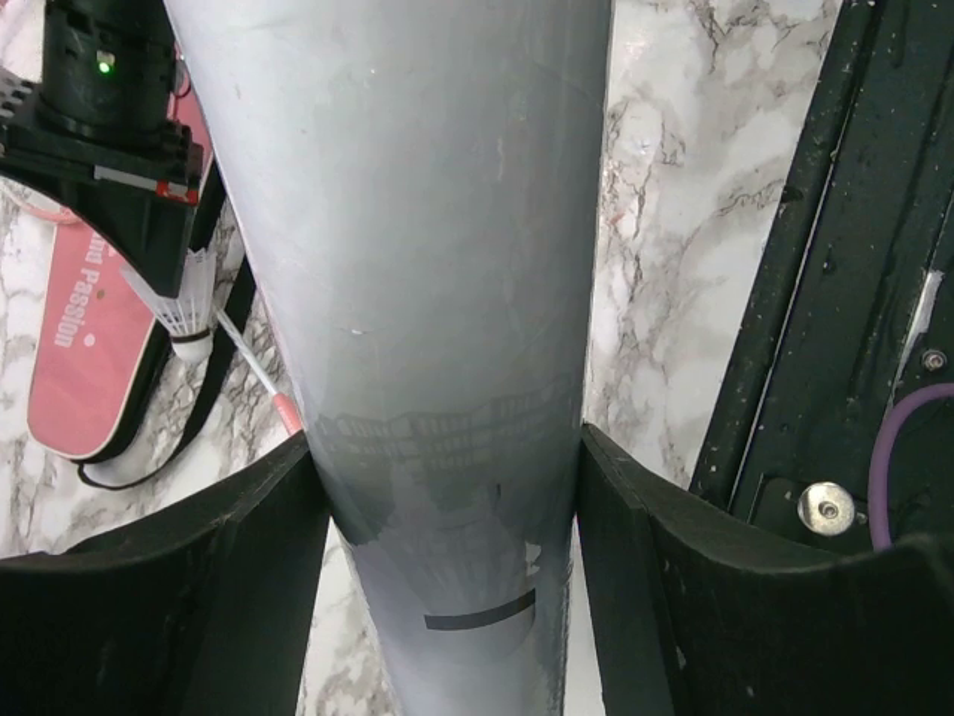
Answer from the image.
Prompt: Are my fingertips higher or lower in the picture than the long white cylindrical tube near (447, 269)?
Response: Lower

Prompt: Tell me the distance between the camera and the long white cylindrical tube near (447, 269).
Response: Roughly 0.083m

